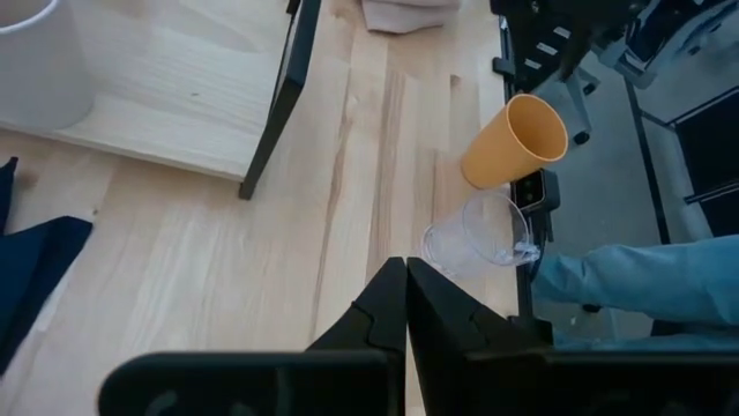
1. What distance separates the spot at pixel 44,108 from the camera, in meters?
Depth: 0.244 m.
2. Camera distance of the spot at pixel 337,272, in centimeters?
35.4 cm.
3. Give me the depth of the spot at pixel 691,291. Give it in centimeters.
74.6 cm.
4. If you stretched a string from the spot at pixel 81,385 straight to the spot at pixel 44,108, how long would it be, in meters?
I'd say 0.189 m.
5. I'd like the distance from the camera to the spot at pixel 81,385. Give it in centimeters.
The depth is 25.5 cm.
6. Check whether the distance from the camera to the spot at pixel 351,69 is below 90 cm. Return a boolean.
true
